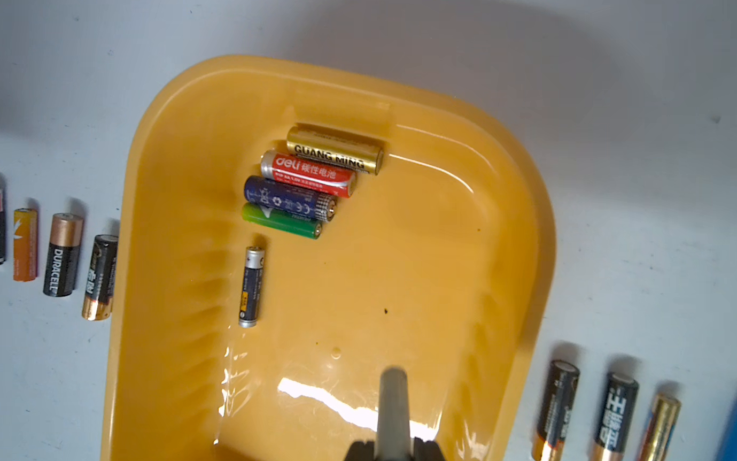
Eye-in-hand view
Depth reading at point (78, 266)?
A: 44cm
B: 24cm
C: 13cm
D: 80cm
B
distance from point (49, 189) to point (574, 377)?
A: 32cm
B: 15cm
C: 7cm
A
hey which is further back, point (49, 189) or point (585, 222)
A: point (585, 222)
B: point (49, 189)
B
